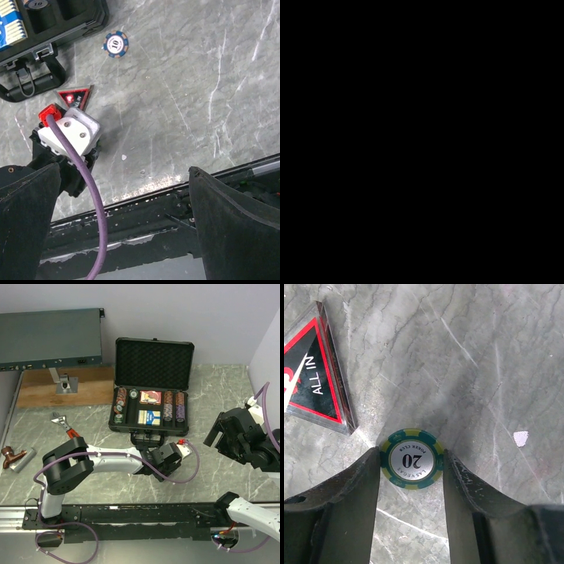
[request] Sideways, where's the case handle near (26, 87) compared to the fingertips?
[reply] About 17.5 cm left.
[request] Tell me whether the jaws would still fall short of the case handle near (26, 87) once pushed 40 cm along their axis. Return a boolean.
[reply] False
